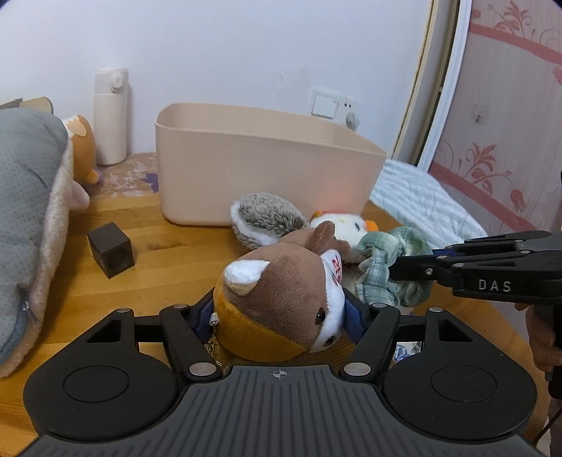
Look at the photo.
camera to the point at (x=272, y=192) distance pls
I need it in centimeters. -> The distance between the lens and the point at (x=272, y=192) is 29 cm.
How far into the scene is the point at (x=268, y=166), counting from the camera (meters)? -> In camera coordinates, the point at (x=268, y=166) has a depth of 0.26 m.
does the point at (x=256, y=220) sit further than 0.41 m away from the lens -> No.
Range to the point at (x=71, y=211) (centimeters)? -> From where the picture was taken, the point at (x=71, y=211) is about 27 cm away.
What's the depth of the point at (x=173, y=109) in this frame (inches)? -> From where the picture was taken, the point at (x=173, y=109) is about 14 in away.
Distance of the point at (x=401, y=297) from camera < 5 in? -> No.
